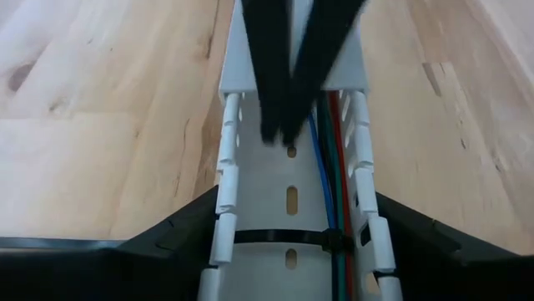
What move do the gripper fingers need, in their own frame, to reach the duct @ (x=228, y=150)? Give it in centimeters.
2.4 to the left, 2.5 up and 1.2 back
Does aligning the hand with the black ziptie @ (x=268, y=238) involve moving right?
no
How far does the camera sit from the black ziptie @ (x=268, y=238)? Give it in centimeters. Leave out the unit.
11.0
